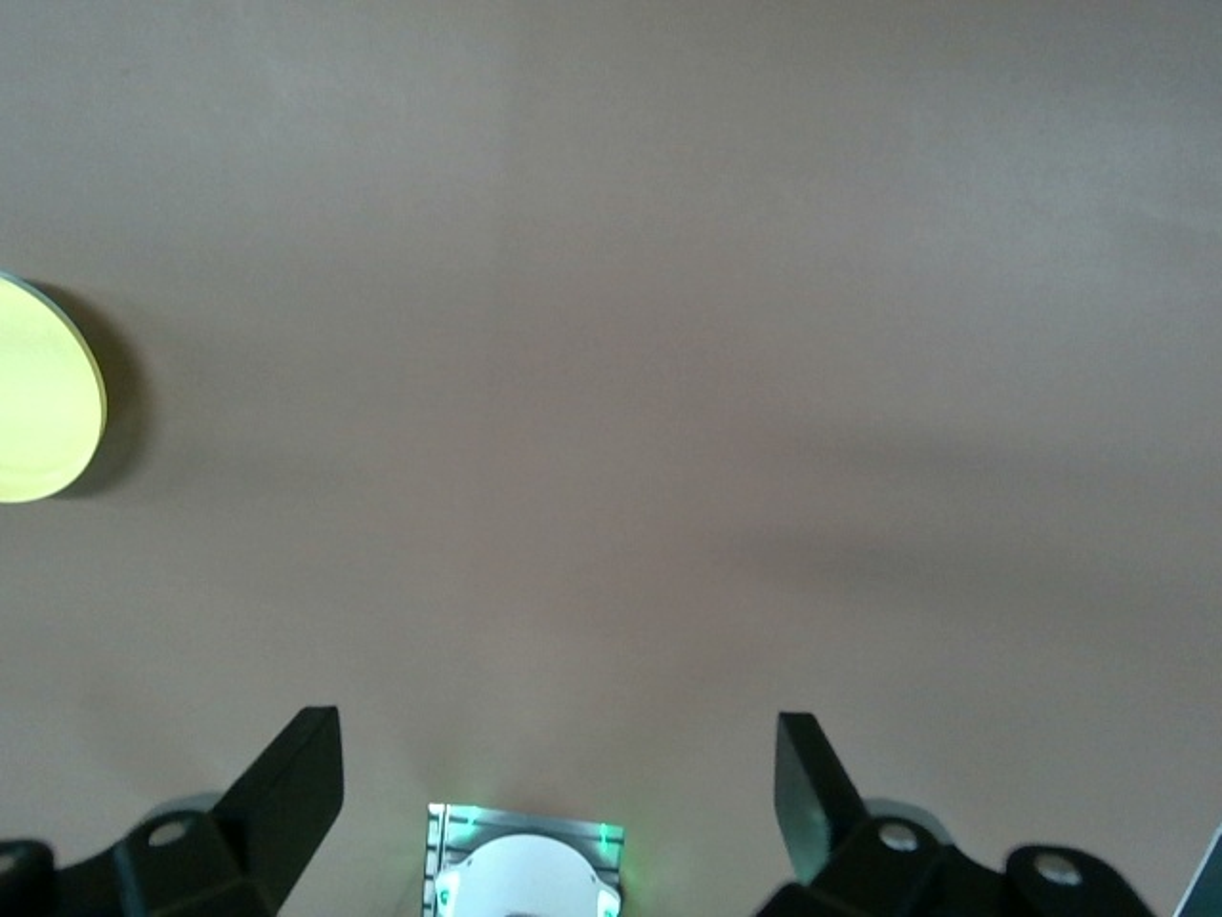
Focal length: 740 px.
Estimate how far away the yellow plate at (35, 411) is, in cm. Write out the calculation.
Real span: about 15.6 cm
Edges: (54, 302), (54, 493)
Span in pixels = 493 - 302 = 191 px
Depth = focal length * real span / span in pixels = 740 * 15.6 / 191 = 60.4 cm
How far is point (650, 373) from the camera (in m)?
0.59
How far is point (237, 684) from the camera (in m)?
0.69
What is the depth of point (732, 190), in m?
0.55
